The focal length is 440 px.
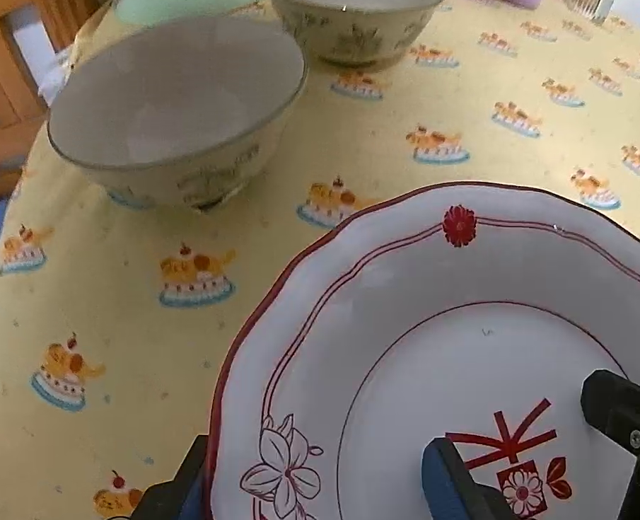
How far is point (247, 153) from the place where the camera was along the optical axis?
0.18m

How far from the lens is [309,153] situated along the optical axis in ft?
0.84

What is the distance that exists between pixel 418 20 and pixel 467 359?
224 millimetres

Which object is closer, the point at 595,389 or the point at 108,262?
the point at 595,389

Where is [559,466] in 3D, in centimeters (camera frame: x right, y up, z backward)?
(7.8, -6.4, -11.4)

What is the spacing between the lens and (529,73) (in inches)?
12.80

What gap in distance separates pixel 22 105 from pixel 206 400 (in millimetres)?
637

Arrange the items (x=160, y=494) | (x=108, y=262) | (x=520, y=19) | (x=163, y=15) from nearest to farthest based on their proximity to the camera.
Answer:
(x=160, y=494) → (x=108, y=262) → (x=163, y=15) → (x=520, y=19)

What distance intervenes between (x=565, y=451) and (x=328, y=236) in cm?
10.3

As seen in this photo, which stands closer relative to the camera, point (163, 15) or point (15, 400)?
point (15, 400)

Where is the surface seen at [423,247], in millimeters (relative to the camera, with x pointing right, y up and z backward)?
(31, 4, -127)

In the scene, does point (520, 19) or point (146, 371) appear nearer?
point (146, 371)

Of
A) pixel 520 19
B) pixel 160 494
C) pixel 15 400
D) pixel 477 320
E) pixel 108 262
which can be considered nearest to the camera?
pixel 160 494

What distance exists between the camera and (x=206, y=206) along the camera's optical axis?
0.23 metres

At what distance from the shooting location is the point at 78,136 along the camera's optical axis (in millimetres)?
180

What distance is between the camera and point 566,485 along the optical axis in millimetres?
111

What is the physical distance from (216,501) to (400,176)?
20.4 cm

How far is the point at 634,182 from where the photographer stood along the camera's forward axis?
26.5 centimetres

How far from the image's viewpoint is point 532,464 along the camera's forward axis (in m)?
0.12

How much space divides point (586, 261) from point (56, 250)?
0.837 ft

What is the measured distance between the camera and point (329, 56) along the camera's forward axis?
0.922 feet

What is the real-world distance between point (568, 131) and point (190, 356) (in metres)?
0.30

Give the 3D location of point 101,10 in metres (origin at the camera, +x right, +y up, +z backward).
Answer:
(-0.272, 0.330, -0.440)
